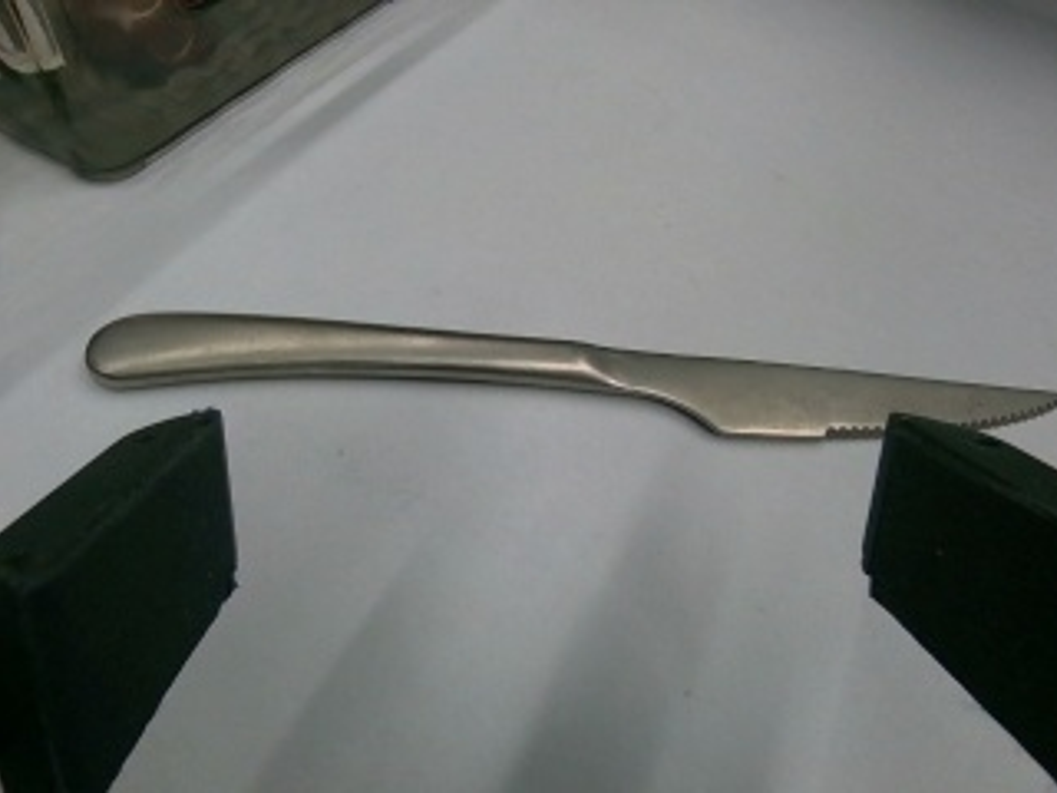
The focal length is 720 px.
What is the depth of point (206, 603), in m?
0.085
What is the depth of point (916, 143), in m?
0.246
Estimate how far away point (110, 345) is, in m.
0.153
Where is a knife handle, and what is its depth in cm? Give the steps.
Location: (156, 348)
Endpoints: (87, 351), (602, 354)
Span in pixels = √((602 - 87)² + (354 - 351)²) = 515 px
Real span ≈ 11.3 cm
Distance from the camera = focal length × real span / span in pixels = 720 × 11.3 / 515 = 15.8 cm
